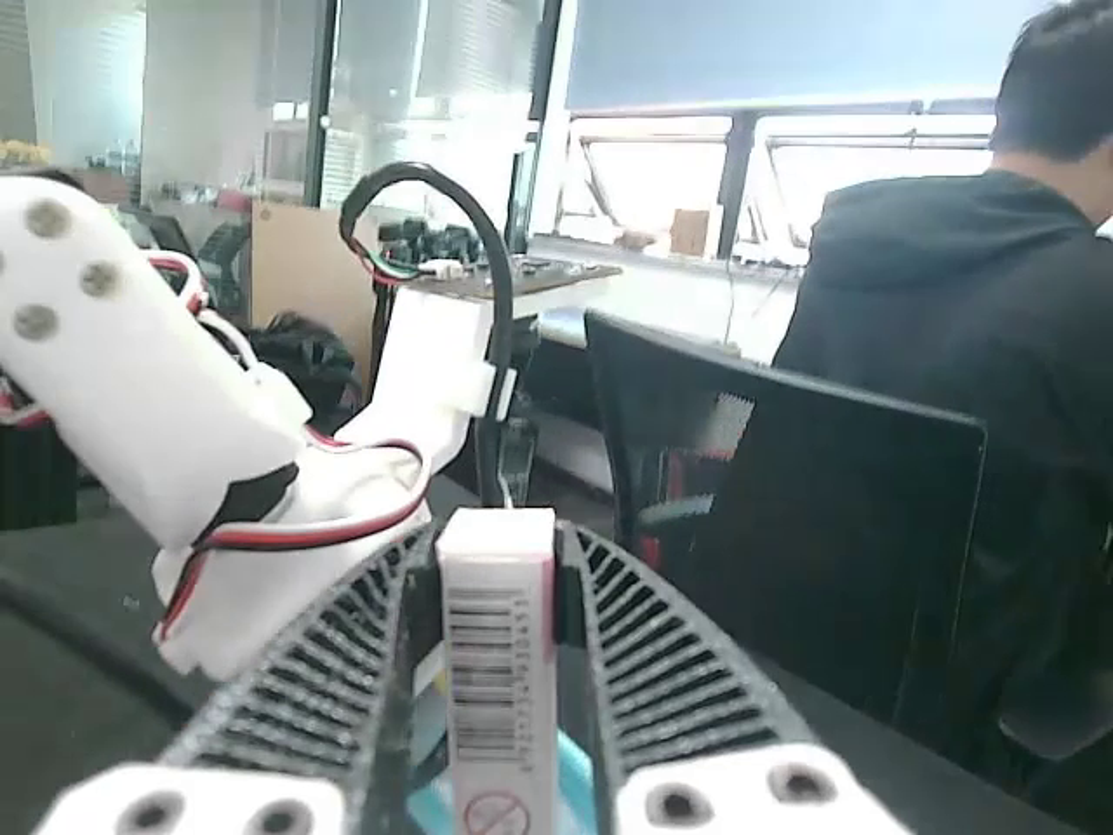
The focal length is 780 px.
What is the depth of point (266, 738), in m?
0.083
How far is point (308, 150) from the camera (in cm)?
296.6
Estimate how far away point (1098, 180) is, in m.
0.747
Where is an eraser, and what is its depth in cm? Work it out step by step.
Position in the image: (499, 681)
Opposite edges: (449, 672), (555, 670)
Size in the image = √((555 - 449)² + (672 - 670)²) = 106 px
Actual size ≈ 1.8 cm
Depth = focal length · actual size / size in the image = 780 · 1.8 / 106 = 13.2 cm
